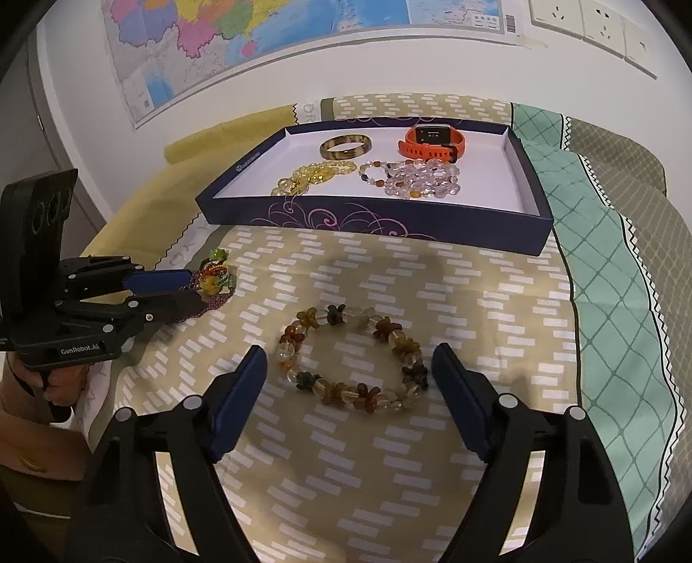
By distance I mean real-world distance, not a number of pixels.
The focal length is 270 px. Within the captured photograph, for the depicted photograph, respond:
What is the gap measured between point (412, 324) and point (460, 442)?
66 millimetres

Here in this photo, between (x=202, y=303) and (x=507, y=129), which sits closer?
(x=202, y=303)

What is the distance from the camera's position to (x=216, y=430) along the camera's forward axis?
0.198 feet

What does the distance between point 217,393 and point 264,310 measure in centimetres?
8.9

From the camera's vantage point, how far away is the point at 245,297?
0.171m

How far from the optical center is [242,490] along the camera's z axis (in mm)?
89

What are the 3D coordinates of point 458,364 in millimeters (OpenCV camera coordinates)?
(42, 33, 92)

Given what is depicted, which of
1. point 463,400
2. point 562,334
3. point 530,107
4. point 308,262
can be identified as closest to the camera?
point 463,400

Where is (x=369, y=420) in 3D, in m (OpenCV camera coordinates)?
(0.009, 0.064, 0.108)

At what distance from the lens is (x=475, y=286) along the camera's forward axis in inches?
5.61

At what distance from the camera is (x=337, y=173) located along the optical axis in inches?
9.97

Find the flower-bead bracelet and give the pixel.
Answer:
[353, 357]

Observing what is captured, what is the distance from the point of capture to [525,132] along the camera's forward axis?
0.278 meters

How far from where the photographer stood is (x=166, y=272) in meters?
0.171

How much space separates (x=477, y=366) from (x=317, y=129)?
336mm

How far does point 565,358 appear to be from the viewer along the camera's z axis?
10.0 centimetres

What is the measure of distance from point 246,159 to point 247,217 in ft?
0.373

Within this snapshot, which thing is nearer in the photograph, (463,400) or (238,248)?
(463,400)
